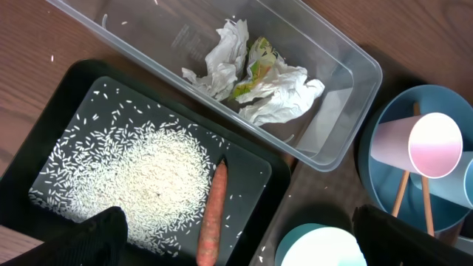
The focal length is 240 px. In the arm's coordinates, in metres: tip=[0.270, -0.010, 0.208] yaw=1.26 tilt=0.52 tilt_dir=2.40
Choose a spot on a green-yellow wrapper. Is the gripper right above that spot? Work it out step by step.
Green-yellow wrapper: at (258, 63)
Spot straight below the gripper: (197, 162)
Error right in the picture ≈ 0.061 m
Error up in the picture ≈ 0.114 m
Picture right, in the arm's axes = (cos(yaw), sin(yaw)) = (cos(1.26), sin(1.26)) = (0.306, 0.952)
Picture up, in the arm's axes = (-sin(yaw), cos(yaw)) = (-0.952, 0.306)
Move = error right * picture right + error up * picture up = 0.061 * (0.306, 0.952) + 0.114 * (-0.952, 0.306) = (-0.090, 0.093) m
Target = tip + move = (0.270, -0.010) + (-0.090, 0.093) = (0.180, 0.083) m
Distance to move = sqrt((-0.090)^2 + 0.093^2) = 0.129 m
Lined up (within 0.02 m)? 0.129 >= 0.02, so no
